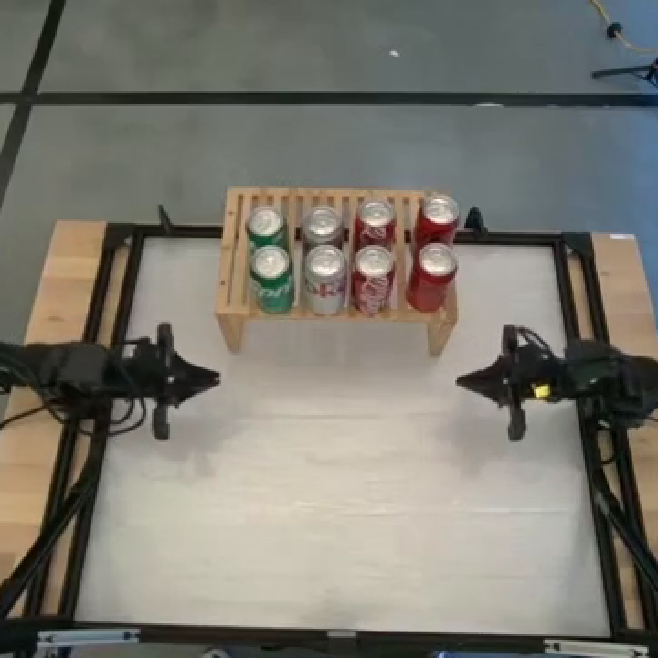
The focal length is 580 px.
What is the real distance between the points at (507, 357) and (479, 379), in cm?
5.5
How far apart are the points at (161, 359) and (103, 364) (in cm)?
12.2
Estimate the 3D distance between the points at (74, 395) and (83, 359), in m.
0.15
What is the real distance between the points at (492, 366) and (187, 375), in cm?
48.1
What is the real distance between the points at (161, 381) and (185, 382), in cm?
3.5
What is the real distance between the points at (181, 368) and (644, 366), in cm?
69.4
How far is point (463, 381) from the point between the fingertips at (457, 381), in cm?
1.1
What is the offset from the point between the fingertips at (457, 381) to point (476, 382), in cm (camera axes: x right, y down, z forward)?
2.5, 0.1, -1.8
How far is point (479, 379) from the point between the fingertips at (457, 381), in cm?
3.5
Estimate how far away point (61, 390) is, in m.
0.83
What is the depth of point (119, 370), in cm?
87.4
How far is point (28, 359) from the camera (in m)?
0.86
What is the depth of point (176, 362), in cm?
89.4
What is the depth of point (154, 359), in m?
0.84
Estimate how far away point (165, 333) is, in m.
0.91
